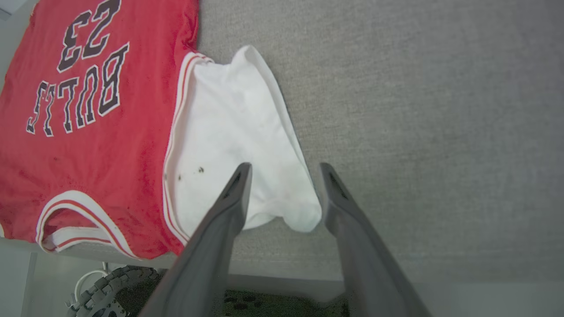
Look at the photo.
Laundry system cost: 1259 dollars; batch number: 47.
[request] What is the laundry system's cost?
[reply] The laundry system costs 1259 dollars.
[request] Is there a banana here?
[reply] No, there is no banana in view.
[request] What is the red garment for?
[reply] Wearing on the upper body.
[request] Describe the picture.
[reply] A red Bulls jersey and a piece of white fabric lie on a grey surface, with two dark gripper fingers reaching over the white fabric.
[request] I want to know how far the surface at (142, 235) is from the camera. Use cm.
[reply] 17.3 cm from the camera.
